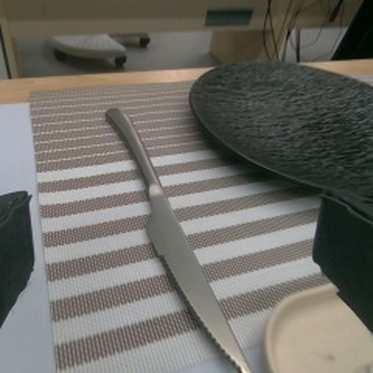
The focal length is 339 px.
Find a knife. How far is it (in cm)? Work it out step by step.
Position in the image: (162, 226)
Opposite edges: (155, 252), (186, 238)
Size in the image = √((186 - 155)² + (252 - 238)²) = 34 px
Physical size ≈ 2.1 cm
Distance from the camera = focal length · physical size / size in the image = 339 · 2.1 / 34 = 20.9 cm
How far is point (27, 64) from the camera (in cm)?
176.7
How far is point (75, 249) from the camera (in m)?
0.195
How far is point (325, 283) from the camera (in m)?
0.188
